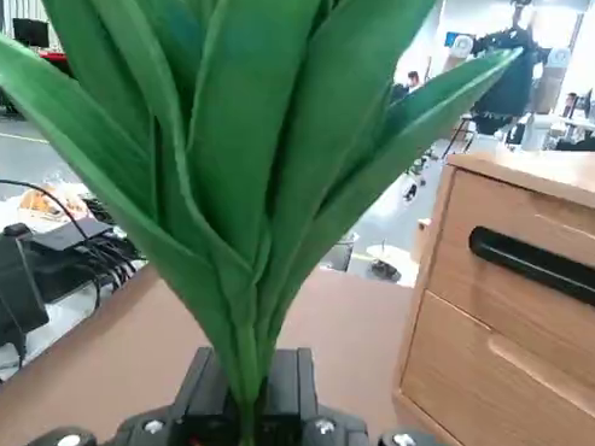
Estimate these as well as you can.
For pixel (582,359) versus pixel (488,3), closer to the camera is pixel (582,359).
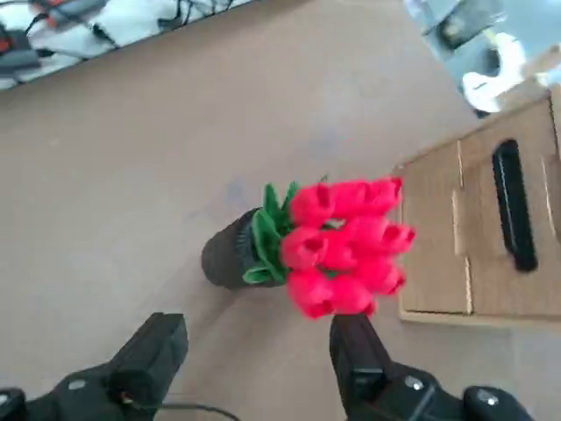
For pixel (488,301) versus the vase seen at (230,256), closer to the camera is the vase seen at (230,256).
